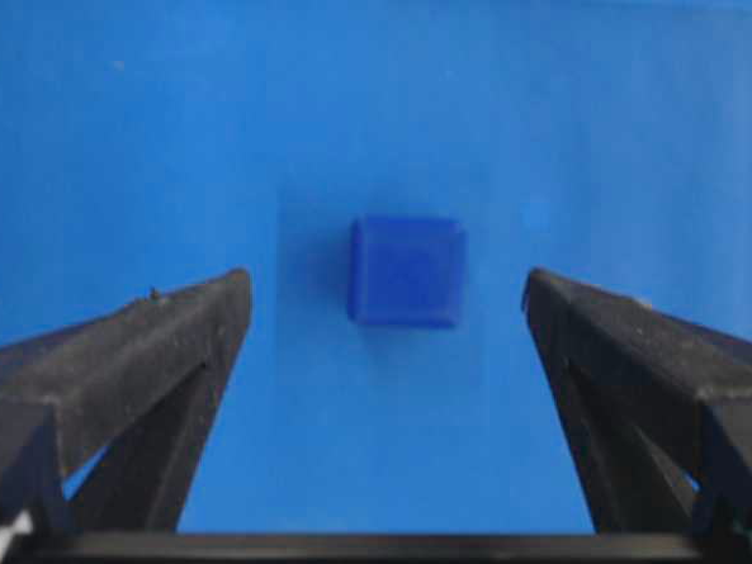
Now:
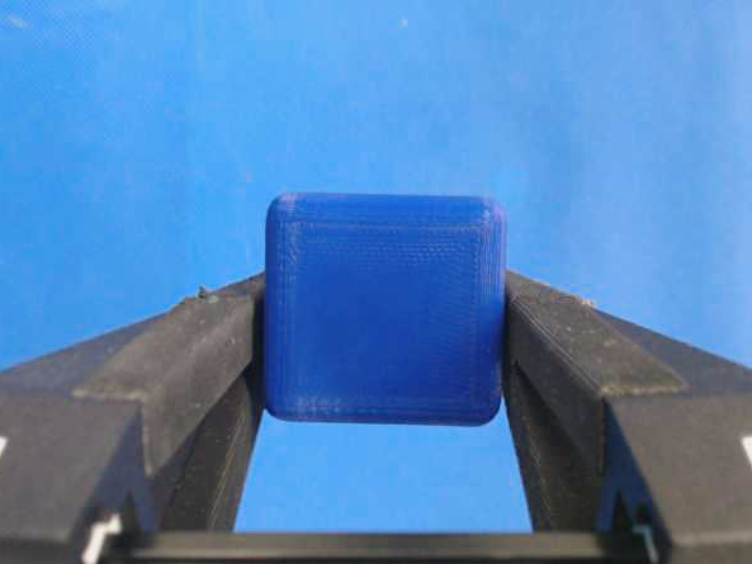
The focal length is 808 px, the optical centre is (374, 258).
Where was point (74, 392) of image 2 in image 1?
on the gripper
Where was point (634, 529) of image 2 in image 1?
on the gripper
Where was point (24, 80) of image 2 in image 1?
[118, 113]
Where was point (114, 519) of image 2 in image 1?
on the gripper
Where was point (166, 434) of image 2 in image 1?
on the gripper
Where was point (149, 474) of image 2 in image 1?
on the gripper
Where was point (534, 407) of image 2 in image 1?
on the gripper
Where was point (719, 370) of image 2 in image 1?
on the gripper
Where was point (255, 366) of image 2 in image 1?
on the gripper
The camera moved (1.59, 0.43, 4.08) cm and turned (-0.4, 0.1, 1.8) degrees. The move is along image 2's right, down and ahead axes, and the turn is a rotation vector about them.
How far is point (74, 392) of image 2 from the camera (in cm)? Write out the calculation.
Same point in image 1: it moves with the camera, so can't triangulate
Depth: about 9.4 cm
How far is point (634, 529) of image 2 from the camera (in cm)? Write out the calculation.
Same point in image 1: it moves with the camera, so can't triangulate
Depth: about 8.4 cm
